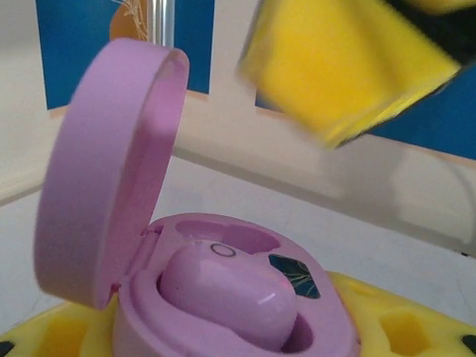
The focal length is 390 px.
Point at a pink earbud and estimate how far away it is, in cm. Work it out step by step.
Position in the image: (225, 297)
Edges: (169, 260), (295, 320)
Size in pixels = √((295 - 169)² + (320 - 260)²) = 140 px
Actual size ≈ 2.2 cm
Distance from the camera = focal length · actual size / size in pixels = 390 · 2.2 / 140 = 6.1 cm
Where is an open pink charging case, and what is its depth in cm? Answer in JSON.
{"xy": [107, 202], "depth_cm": 5.0}
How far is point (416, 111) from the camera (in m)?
0.634
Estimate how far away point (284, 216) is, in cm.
65.0
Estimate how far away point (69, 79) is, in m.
0.688
